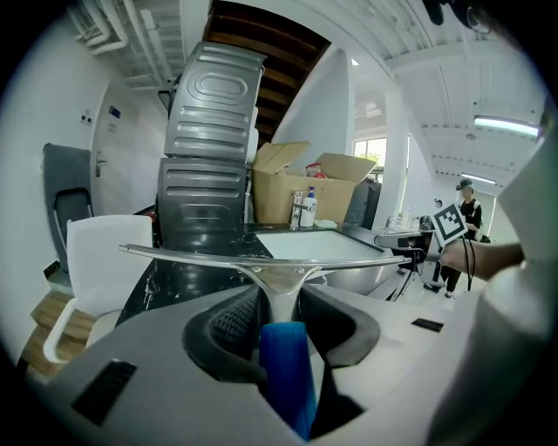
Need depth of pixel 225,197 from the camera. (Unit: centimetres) 75.5
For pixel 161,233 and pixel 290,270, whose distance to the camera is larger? pixel 161,233
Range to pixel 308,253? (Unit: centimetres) 41.3
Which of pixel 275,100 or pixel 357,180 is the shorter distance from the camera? pixel 357,180
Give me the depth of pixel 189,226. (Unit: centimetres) 70.6
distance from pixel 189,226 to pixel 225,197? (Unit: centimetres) 28.5
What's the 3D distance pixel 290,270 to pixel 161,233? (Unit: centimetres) 88.7
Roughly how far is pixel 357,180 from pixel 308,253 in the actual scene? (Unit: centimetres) 71.1
